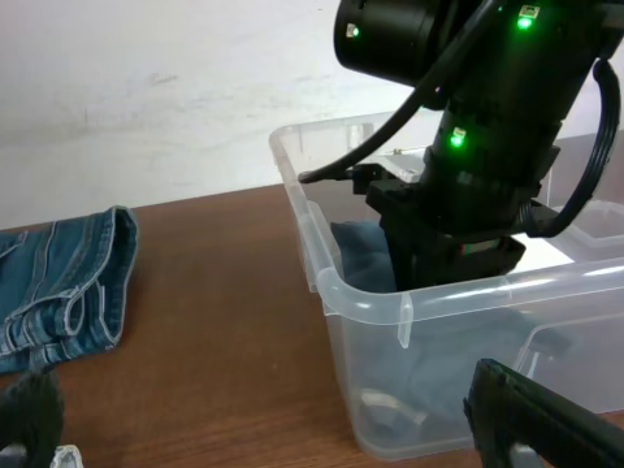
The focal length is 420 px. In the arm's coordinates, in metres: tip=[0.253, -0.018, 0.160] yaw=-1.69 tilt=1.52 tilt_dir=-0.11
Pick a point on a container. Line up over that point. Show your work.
Container: at (575, 319)
Spot straight below the gripper: below the image
Offset right in the image ≈ 0.137 m
Offset up in the image ≈ 0.085 m
Image right, in the arm's axes = (cos(yaw), sin(yaw)) = (cos(-1.69), sin(-1.69)) = (-0.119, -0.993)
Image up, in the arm's axes = (-sin(yaw), cos(yaw)) = (0.993, -0.119)
Move = offset right · image right + offset up · image up = 0.137 · (-0.119, -0.993) + 0.085 · (0.993, -0.119) = (0.068, -0.146) m
New position = tip + move = (0.253, -0.018) + (0.068, -0.146) = (0.321, -0.164) m
Distance to move = √(0.068² + (-0.146)²) = 0.161 m
Lined up before moving (within 0.02 m)? 0.161 ≥ 0.02, so no
